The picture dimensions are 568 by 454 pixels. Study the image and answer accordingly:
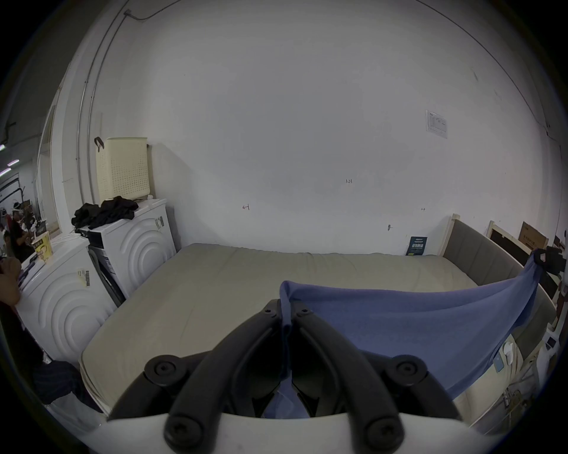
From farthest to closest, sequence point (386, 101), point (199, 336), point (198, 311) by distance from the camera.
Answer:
1. point (386, 101)
2. point (198, 311)
3. point (199, 336)

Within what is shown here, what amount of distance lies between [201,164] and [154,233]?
0.568m

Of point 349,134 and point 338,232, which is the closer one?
point 349,134

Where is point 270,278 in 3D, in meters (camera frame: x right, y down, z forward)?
(-0.068, 0.255, 0.819)

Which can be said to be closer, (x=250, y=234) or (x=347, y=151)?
(x=347, y=151)

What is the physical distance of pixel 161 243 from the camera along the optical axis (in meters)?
0.966

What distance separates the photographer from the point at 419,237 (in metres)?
1.013

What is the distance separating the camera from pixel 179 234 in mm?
1231

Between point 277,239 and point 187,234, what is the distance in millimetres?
744

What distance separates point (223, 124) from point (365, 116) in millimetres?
868

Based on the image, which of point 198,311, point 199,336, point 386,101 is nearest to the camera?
point 199,336

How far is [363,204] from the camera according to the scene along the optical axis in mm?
988

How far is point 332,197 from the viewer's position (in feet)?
3.268

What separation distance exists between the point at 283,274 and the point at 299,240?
0.330 m

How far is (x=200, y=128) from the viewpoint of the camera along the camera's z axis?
905 mm

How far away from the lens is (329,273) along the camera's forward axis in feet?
2.816

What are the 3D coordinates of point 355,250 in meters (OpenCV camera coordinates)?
(0.497, 0.163, 1.110)

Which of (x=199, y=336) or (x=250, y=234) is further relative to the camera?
(x=250, y=234)

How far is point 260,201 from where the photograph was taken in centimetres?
105.6

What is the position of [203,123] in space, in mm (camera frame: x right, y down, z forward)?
(-529, -688, 890)

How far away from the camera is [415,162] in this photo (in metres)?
0.828

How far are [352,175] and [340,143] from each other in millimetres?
204

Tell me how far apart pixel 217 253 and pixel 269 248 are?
14.23 inches
